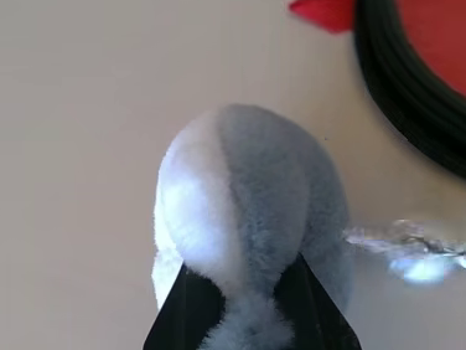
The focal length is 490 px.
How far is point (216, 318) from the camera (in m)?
0.094
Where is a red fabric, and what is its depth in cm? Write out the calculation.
Position in the image: (325, 4)
Endpoints: (289, 5), (353, 5)
Size in the image = 353 − 289 = 64 px
Physical size ≈ 2.7 cm
Distance from the camera = focal length × physical size / size in the image = 490 × 2.7 / 64 = 20.7 cm
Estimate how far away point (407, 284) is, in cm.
15.6
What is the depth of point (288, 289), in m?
0.101
